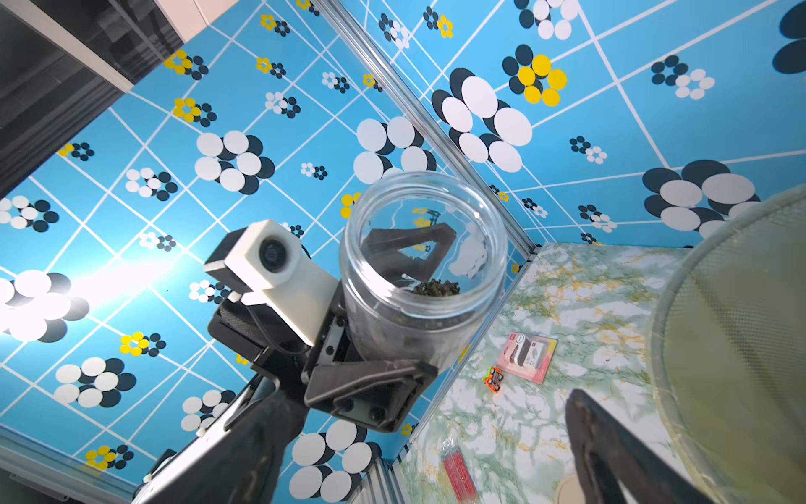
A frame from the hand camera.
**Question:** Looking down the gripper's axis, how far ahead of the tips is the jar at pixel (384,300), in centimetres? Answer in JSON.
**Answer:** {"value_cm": 3.7}

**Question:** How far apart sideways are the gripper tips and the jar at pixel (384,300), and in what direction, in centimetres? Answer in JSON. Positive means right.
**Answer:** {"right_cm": -1.5}

